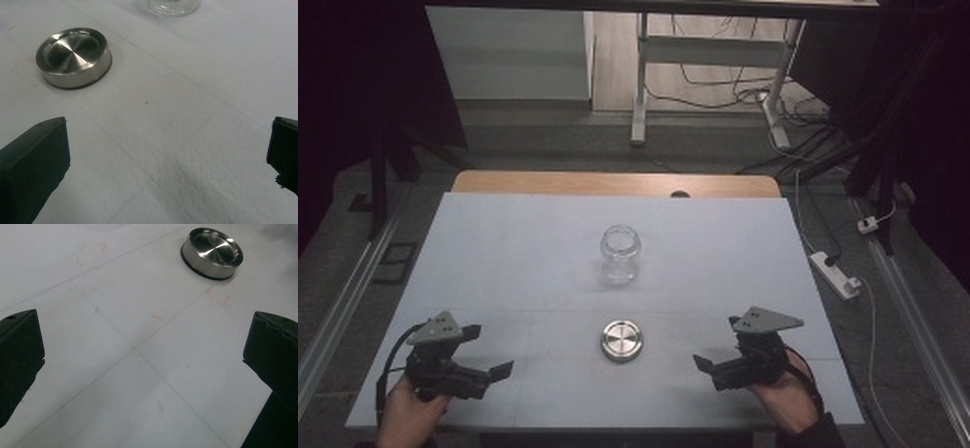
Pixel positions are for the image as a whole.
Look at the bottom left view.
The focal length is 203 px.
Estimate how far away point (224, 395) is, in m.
0.167
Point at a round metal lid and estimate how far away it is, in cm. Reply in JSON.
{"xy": [212, 253], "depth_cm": 23.7}
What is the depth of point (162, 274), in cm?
22.4
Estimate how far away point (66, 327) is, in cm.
16.7
